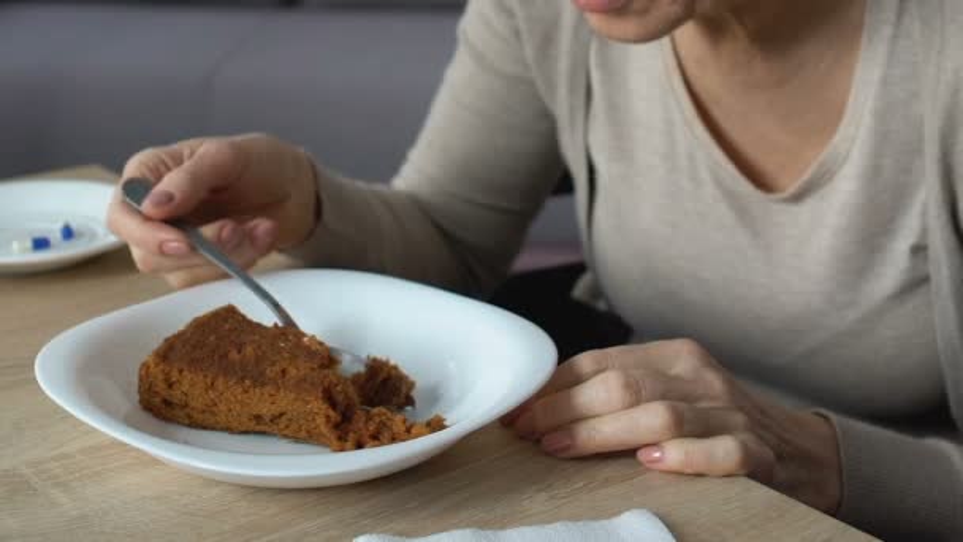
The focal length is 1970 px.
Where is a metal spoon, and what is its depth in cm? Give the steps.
Position in the image: (228, 267)
Edges: (124, 181), (361, 368)
Size in the image = sqrt((361 - 124)^2 + (368 - 181)^2) = 302 px
True size ≈ 14.3 cm
Distance from the camera = focal length * true size / size in the image = 1970 * 14.3 / 302 = 93.3 cm
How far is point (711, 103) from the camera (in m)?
1.04
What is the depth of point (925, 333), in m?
0.99
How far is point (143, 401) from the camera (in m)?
0.81
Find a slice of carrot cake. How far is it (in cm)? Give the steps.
Position in the image: (274, 385)
Edges: (148, 360), (442, 420)
Size in the image = sqrt((442 - 148)^2 + (420 - 360)^2) = 300 px
True size ≈ 12.2 cm
Distance from the camera = focal length * true size / size in the image = 1970 * 12.2 / 300 = 80.1 cm
